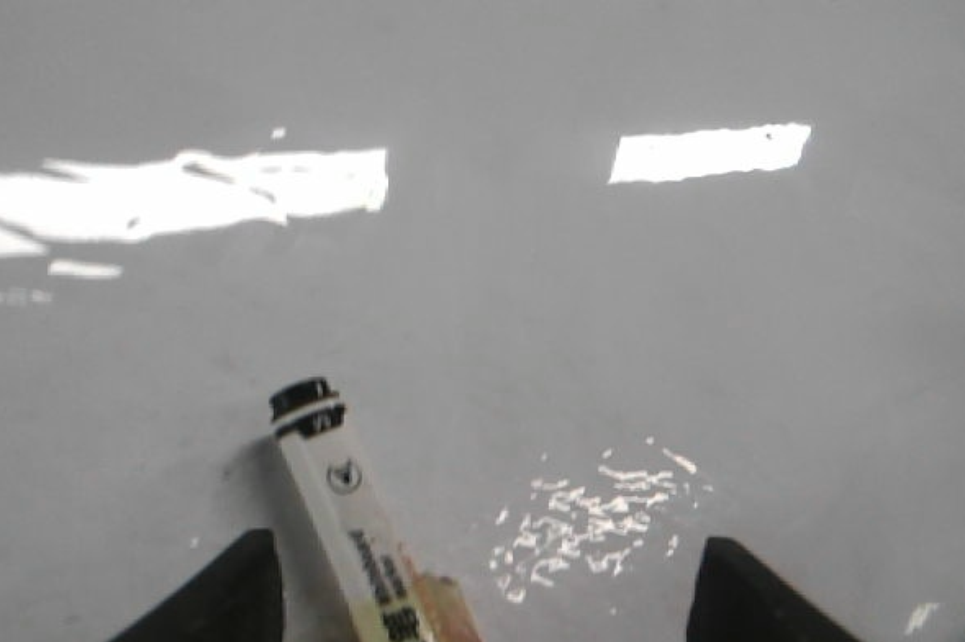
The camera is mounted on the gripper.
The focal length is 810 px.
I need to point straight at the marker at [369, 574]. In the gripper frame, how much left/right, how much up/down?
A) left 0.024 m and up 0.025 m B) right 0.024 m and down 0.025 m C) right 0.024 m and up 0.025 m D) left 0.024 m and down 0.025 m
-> D)
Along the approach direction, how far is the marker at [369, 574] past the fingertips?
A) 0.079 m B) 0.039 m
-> B)
